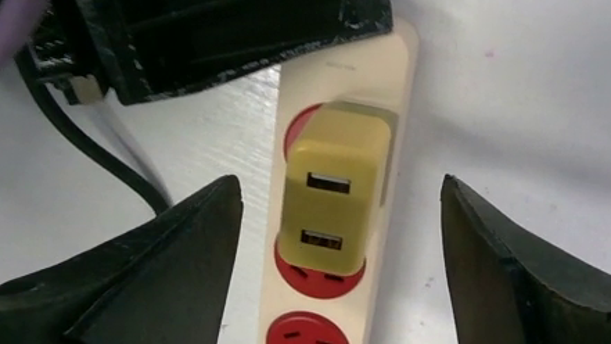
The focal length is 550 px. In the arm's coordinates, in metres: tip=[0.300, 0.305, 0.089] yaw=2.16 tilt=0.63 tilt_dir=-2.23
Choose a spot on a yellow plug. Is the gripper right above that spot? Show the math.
Yellow plug: at (338, 158)
Spot straight below the gripper: (350, 171)
Offset right in the image ≈ -0.004 m
Offset up in the image ≈ 0.004 m
Image right, in the arm's axes = (cos(yaw), sin(yaw)) = (cos(2.16), sin(2.16)) = (-0.556, 0.831)
Image up, in the arm's axes = (-sin(yaw), cos(yaw)) = (-0.831, -0.556)
Move = offset right × image right + offset up × image up = -0.004 × (-0.556, 0.831) + 0.004 × (-0.831, -0.556) = (-0.001, -0.006) m
Goal = tip + move = (0.300, 0.305) + (-0.001, -0.006) = (0.299, 0.299) m
Length of the move = √((-0.001)² + (-0.006)²) = 0.006 m
Lined up (within 0.02 m)? 0.006 < 0.02, so yes
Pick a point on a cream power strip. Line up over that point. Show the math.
Cream power strip: at (316, 312)
Spot straight below the gripper: (350, 171)
Offset right in the image ≈ -0.023 m
Offset up in the image ≈ -0.077 m
Image right, in the arm's axes = (cos(yaw), sin(yaw)) = (cos(2.16), sin(2.16)) = (-0.556, 0.831)
Image up, in the arm's axes = (-sin(yaw), cos(yaw)) = (-0.831, -0.556)
Move = offset right × image right + offset up × image up = -0.023 × (-0.556, 0.831) + (-0.077) × (-0.831, -0.556) = (0.077, 0.024) m
Goal = tip + move = (0.300, 0.305) + (0.077, 0.024) = (0.377, 0.329) m
Length of the move = √(0.077² + 0.024²) = 0.081 m
Lined up before moving (within 0.02 m)? 0.081 ≥ 0.02, so no
